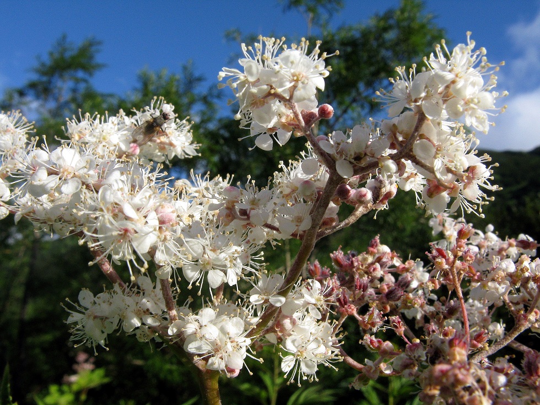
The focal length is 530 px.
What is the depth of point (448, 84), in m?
0.07
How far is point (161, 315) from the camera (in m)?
0.09
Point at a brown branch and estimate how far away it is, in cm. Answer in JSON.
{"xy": [303, 250], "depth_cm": 7.4}
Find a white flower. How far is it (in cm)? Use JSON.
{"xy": [268, 290], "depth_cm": 8.3}
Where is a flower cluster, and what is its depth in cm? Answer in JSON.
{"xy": [275, 87], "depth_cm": 7.3}
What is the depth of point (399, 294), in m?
0.09
